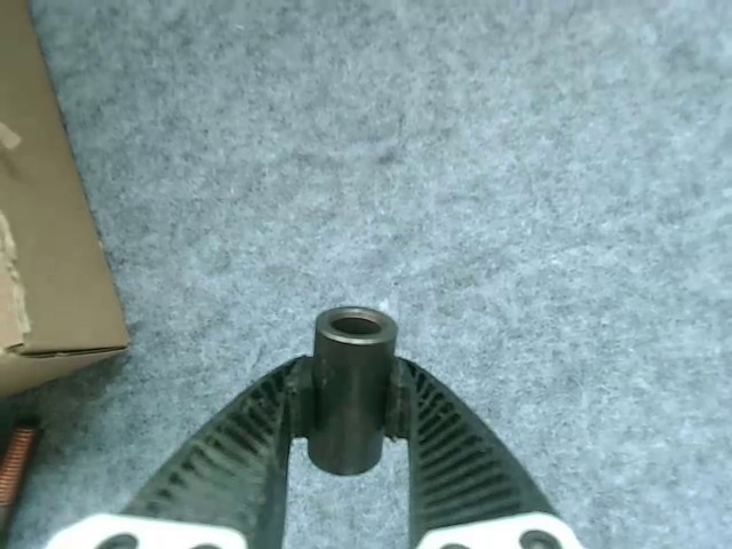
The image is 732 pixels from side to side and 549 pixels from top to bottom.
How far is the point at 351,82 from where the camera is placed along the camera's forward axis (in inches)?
7.31

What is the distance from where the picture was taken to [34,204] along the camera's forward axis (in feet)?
0.517

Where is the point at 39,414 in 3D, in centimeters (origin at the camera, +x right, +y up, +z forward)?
(-12.3, -5.1, 18.8)

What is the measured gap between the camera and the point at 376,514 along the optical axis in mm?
170

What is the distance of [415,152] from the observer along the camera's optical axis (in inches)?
7.10

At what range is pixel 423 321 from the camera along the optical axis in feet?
0.573

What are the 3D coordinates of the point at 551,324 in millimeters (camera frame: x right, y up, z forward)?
(57, -16, 170)

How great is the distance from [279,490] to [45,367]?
10.4cm

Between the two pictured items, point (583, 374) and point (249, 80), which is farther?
point (249, 80)

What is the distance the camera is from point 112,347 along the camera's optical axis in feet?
0.569

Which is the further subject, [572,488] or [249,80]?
[249,80]

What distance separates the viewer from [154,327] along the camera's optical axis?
18.6cm

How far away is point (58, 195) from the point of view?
0.173m

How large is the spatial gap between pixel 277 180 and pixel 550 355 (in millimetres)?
112

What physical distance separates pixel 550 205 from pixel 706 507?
106 millimetres

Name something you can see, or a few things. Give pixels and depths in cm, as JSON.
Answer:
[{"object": "black sleeve", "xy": [352, 395], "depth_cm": 11.1}, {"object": "box wall", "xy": [46, 229], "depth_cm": 15.9}]

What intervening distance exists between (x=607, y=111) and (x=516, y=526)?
14.7 cm
